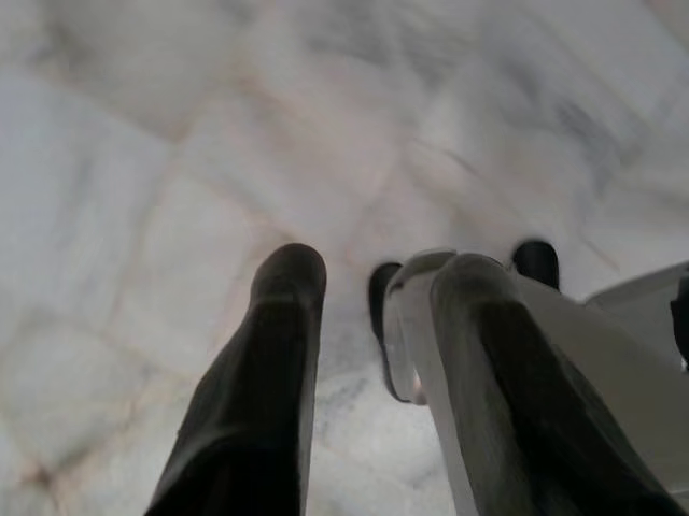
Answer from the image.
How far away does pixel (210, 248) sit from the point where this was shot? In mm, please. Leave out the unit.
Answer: 611
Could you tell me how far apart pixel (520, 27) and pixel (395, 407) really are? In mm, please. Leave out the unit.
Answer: 568
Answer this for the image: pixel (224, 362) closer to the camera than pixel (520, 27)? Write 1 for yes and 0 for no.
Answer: 1
